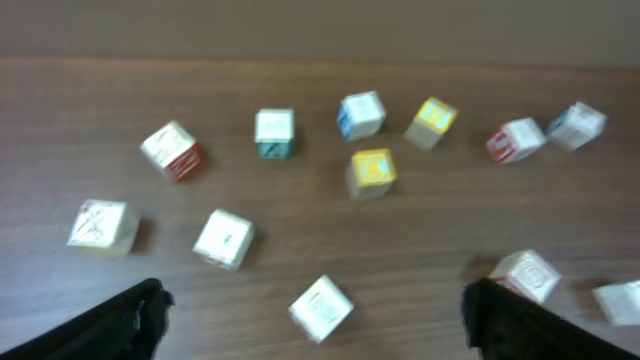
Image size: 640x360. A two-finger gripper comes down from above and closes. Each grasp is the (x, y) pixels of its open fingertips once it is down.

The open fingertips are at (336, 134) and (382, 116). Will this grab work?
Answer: Yes

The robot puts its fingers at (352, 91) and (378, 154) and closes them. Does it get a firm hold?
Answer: Yes

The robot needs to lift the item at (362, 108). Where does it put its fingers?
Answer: [[334, 100], [391, 138]]

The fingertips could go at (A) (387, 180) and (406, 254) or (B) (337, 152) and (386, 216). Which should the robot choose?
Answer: B

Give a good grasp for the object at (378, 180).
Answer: [[325, 163], [409, 196]]

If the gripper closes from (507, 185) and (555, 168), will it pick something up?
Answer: No

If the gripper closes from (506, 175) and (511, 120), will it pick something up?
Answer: Yes

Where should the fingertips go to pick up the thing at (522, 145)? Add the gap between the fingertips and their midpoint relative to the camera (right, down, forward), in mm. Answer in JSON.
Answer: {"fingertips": [[497, 119], [523, 175]], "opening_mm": 66, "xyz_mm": [190, -35, 324]}

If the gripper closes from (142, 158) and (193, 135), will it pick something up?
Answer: Yes

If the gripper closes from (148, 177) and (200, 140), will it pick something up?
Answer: Yes

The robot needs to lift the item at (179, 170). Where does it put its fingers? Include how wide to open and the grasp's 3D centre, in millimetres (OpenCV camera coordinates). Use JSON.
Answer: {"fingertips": [[143, 184], [207, 136]], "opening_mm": 66, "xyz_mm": [-124, -19, 278]}

